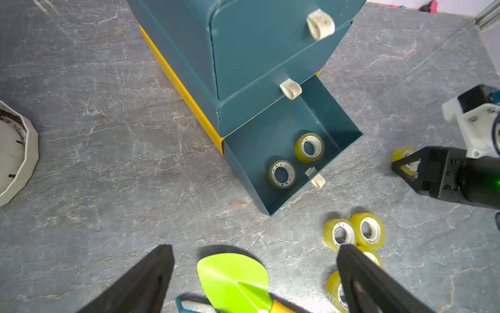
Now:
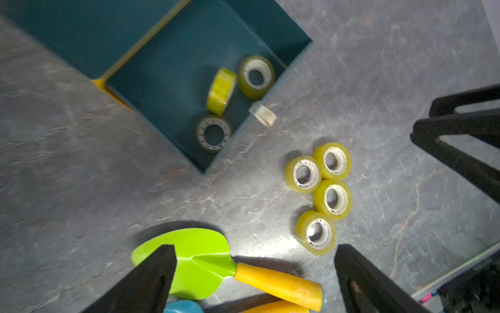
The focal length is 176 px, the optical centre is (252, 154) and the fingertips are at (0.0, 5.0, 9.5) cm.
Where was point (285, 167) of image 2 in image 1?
[324, 225]
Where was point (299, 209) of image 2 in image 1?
[332, 266]
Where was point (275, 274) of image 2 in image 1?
out of view
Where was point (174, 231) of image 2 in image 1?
[228, 254]
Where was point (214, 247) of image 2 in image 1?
[255, 278]
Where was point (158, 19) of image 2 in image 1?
[264, 108]
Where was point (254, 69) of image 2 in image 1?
[308, 141]
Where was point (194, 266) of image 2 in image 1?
[237, 291]
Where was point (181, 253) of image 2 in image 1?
[229, 275]
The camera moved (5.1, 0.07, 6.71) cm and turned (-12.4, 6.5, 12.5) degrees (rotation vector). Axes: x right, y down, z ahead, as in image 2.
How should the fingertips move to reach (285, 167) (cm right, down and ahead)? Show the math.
Match in image 1: (324, 225)
Lens distortion: small
Corrected for the turn = (324, 225) rotated by (12.4, -6.5, -12.5) degrees = (307, 169)
Shift in x = 307 - 285 = 22 px
Pixels from centre = 307 - 252 = 55 px
Depth = (focal length * move right - pixels from centre * move ahead) / shift = (176 * 5.1 - 55 * 6.71) / 22 = (897.6 - 369.05) / 22 = 528.55 / 22 = 24.0 cm
Right of the camera = (x - centre x) * depth / focal length = (285 - 252) * 24.0 / 176 = 4.5 cm
Down from the camera = (y - centre y) * depth / focal length = (167 - 154) * 24.0 / 176 = 1.8 cm
From the fingertips = (right, down, depth) - fingertips = (4.5, 1.8, 24.0) - (0.0, 5.0, 9.5) = (4.5, -3.2, 14.5) cm
Between the fingers? no
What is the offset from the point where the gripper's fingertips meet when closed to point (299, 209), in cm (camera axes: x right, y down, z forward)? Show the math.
Match in image 1: (332, 266)
Lens distortion: small
Corrected for the turn = (332, 266) rotated by (12.4, -6.5, -12.5) degrees = (318, 200)
Shift in x = 318 - 299 = 19 px
Pixels from centre = 318 - 252 = 66 px
Depth = (focal length * move right - pixels from centre * move ahead) / shift = (176 * 5.1 - 66 * 6.71) / 19 = (897.6 - 442.86) / 19 = 454.74 / 19 = 23.9 cm
Right of the camera ~ 6.4 cm
Down from the camera ~ 7.0 cm
From the fingertips = (right, down, depth) - fingertips = (6.4, 7.0, 23.9) - (0.0, 5.0, 9.5) = (6.4, 2.0, 14.4) cm
Between the fingers? no
